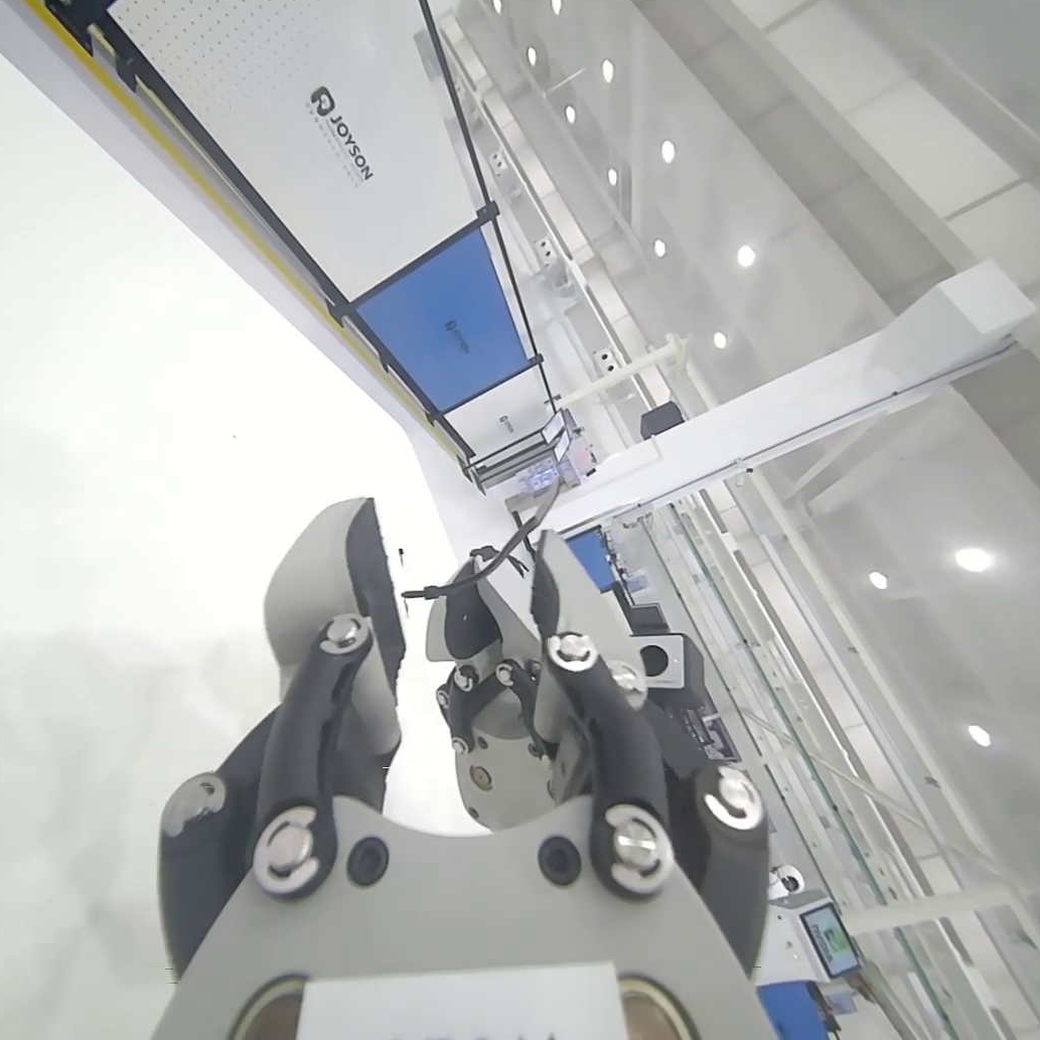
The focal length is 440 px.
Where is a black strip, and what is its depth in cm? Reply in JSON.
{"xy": [486, 214], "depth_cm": 178.7}
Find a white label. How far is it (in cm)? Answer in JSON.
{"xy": [540, 1001], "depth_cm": 4.8}
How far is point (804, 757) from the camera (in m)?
4.333
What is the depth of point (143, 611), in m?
0.209
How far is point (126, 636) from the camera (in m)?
0.197
